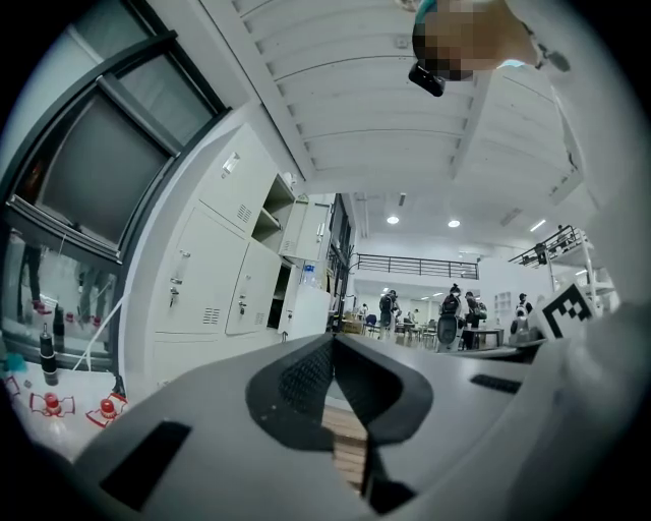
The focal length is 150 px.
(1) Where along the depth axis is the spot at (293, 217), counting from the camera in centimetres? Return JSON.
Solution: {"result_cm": 97.7}
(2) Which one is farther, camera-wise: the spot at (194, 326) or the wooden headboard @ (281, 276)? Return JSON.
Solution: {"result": null}
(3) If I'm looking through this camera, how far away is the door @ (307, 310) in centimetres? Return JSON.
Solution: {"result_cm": 115.8}
